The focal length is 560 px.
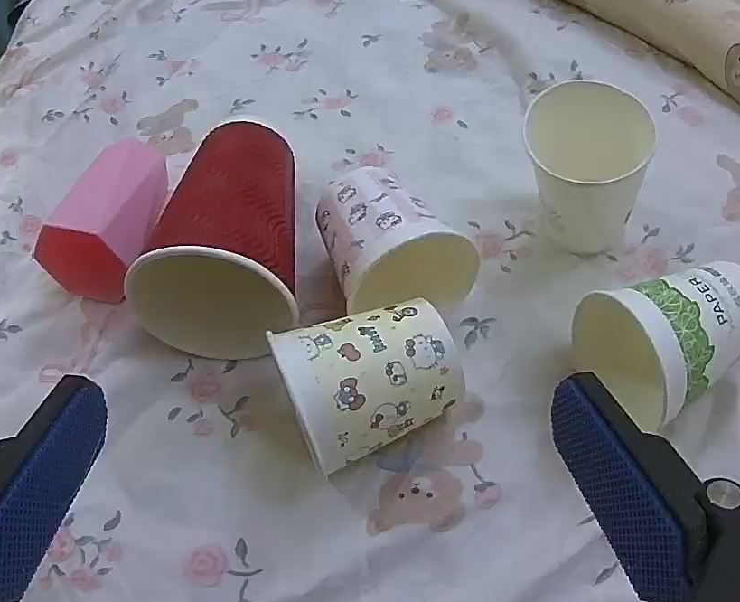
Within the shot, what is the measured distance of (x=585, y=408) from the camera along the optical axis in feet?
0.333

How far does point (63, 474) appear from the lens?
0.296 ft

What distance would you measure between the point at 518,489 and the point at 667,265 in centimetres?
15.7

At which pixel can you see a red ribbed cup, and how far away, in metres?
[226,237], 0.243 metres

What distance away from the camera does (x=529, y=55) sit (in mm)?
392

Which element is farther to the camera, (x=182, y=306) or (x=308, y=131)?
(x=308, y=131)

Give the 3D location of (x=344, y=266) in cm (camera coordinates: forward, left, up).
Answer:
(26.6, 1.2, 1.7)

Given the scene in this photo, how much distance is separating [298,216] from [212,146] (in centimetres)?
7.1

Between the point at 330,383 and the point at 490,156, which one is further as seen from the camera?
the point at 490,156

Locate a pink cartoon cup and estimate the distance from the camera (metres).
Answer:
(393, 237), 0.248 metres

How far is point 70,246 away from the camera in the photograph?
0.280m

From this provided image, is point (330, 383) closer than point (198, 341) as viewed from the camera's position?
Yes

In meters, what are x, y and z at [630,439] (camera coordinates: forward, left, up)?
(0.089, -0.046, -0.026)

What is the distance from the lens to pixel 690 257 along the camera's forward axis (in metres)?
0.289

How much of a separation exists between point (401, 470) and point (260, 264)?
0.376ft

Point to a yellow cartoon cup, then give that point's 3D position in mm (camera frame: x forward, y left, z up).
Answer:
(370,386), at (220, -1, -34)

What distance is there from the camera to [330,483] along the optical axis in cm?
25.2

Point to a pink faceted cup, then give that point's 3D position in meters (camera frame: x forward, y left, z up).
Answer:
(99,223), at (0.280, 0.149, 0.040)

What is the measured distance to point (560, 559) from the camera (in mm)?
214

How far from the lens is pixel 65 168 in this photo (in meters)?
0.379

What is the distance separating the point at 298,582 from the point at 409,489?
0.215ft

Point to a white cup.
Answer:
(592,164)

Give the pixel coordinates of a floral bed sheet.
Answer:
(262, 598)
